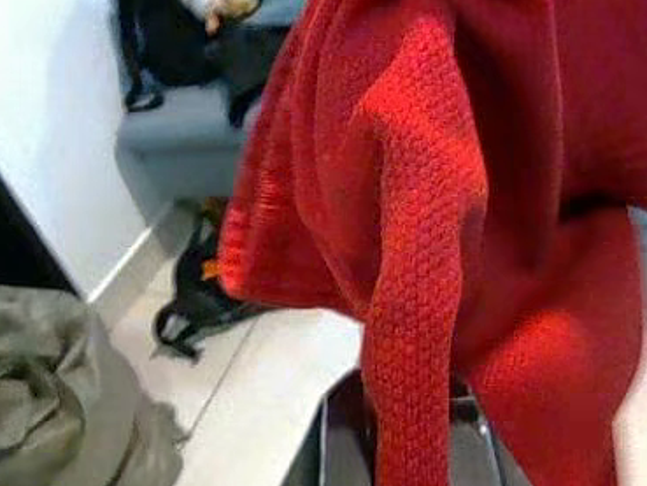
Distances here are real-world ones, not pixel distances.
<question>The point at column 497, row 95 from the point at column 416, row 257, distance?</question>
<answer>~1.4 inches</answer>
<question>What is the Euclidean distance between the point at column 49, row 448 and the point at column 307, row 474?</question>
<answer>~38.2 inches</answer>
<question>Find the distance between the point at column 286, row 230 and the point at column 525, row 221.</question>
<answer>~1.6 inches</answer>
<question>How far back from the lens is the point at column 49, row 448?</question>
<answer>~37.1 inches</answer>
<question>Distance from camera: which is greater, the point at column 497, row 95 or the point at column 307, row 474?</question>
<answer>the point at column 497, row 95</answer>
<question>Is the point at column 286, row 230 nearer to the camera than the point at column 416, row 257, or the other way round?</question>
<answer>the point at column 416, row 257</answer>
